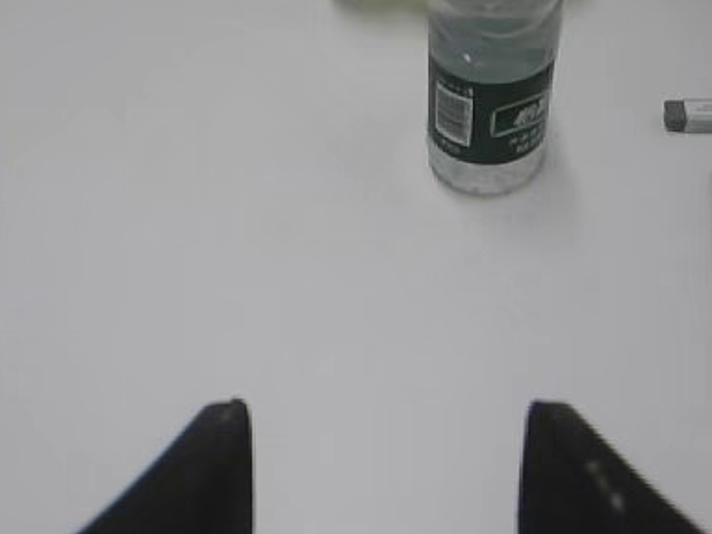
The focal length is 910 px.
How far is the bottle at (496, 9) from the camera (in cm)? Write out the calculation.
True span ≈ 5.3 cm
Edge pixels: (431, 3), (559, 16)
Span in pixels = √((559 - 431)² + (16 - 3)²) = 129 px
Depth = focal length · true span / span in pixels = 910 · 5.3 / 129 = 37.4 cm
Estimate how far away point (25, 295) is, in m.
0.43
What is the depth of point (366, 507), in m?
0.35
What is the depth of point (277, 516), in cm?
35.5
